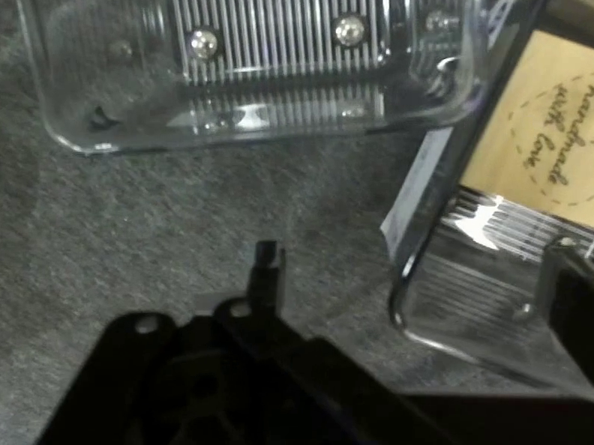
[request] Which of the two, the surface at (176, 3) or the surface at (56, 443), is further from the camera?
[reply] That's the surface at (176, 3).
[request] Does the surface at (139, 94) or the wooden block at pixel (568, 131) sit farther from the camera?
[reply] The surface at (139, 94) is the more distant one.
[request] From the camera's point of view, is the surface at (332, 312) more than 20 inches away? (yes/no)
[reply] no
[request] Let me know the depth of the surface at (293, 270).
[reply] It's 8.9 inches away.
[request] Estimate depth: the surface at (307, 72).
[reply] Looks like 7.8 inches.
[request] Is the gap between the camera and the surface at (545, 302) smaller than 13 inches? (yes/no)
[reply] yes
